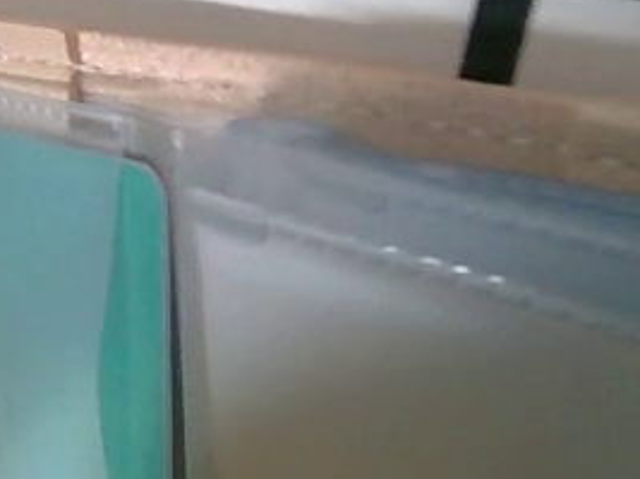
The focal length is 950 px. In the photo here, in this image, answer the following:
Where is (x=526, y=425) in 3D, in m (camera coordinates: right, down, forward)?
(0.014, 0.013, 0.068)

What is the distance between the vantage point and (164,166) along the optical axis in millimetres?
81

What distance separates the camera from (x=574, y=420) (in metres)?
0.07

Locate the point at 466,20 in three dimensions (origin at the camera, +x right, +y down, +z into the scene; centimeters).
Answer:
(1.0, -1.5, 6.8)

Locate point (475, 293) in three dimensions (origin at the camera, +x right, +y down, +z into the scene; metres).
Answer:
(0.010, 0.004, 0.067)

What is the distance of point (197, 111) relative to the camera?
81mm

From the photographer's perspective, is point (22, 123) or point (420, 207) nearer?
point (420, 207)

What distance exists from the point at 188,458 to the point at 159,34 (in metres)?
0.04

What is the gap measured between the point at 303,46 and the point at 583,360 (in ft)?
0.10

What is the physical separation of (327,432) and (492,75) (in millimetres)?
30

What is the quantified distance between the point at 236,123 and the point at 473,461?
0.03 meters

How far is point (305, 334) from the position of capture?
0.08 m

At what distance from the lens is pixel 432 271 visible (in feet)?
0.23

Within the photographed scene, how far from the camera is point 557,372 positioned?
6.6cm

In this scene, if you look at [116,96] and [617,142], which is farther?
[116,96]

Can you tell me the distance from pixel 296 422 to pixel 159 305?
1.6 centimetres

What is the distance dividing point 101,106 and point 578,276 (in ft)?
0.14

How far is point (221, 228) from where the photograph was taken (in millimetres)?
78

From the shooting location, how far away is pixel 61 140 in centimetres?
8.7

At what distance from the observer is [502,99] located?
6.8 centimetres
